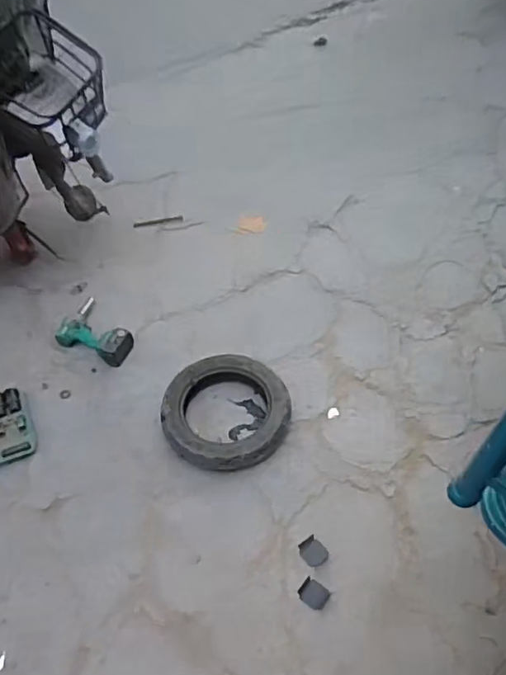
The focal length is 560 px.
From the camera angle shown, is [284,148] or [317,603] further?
[284,148]

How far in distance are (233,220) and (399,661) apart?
1.57m

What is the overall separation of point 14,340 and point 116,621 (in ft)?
3.13

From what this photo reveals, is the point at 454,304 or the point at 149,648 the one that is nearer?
the point at 149,648

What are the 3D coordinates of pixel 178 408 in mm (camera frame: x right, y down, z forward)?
(-214, 225, 1598)

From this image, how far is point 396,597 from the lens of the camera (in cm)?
126.0

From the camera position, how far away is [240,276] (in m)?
2.05

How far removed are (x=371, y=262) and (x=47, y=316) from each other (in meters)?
1.12

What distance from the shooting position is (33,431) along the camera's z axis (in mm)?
1619

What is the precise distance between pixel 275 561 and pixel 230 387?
542mm

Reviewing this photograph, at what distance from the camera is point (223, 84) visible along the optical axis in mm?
2566

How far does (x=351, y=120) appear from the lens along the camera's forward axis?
2588 mm

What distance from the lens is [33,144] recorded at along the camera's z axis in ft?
6.05

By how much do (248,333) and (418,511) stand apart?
0.76 meters

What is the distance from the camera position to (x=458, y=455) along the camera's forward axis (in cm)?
151.0

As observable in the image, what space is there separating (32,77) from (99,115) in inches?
9.60

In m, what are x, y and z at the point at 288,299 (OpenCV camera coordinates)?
(0.118, -0.092, 1.890)

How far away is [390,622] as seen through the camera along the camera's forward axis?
1227mm

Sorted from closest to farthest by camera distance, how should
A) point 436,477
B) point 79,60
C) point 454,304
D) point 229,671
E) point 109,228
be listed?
1. point 229,671
2. point 436,477
3. point 79,60
4. point 454,304
5. point 109,228

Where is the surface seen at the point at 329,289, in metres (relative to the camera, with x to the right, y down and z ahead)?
(0.267, -0.133, 1.993)

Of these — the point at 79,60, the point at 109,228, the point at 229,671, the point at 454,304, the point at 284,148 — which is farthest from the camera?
the point at 284,148

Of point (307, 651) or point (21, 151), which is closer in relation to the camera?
point (307, 651)

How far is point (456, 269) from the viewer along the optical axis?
1.98m
